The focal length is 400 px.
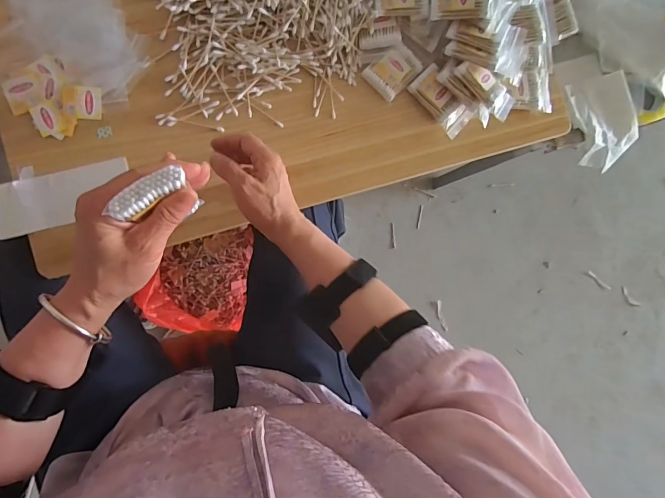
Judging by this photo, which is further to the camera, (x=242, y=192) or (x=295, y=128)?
(x=295, y=128)

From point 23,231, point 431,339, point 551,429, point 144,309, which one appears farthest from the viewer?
point 551,429

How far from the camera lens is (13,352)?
27.0cm

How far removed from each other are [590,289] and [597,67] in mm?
715

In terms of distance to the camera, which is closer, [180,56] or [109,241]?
[109,241]

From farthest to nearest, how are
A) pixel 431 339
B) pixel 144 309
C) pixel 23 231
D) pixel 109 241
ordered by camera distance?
pixel 144 309 > pixel 23 231 > pixel 431 339 > pixel 109 241

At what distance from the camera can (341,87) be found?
0.551 metres

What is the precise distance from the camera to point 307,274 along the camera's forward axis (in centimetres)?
39.1

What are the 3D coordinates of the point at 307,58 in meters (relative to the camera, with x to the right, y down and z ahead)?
(-0.036, -0.260, 0.531)

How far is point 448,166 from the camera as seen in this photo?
1.969ft

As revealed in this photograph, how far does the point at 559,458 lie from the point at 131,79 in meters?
0.576

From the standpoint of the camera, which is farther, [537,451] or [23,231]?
[23,231]

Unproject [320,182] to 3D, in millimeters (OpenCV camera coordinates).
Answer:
(-19, -94, 548)

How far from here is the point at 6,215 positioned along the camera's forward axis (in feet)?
1.491

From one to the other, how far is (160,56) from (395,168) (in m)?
0.347

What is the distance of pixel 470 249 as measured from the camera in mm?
1146

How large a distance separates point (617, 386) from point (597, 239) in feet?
1.354

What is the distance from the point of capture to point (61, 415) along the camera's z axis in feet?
1.010

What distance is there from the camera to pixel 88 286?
0.918 feet

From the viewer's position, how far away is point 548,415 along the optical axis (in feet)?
3.701

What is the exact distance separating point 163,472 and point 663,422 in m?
1.449

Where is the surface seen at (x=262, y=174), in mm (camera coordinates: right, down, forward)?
(-73, -77, 397)

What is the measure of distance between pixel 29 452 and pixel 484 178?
112.9cm
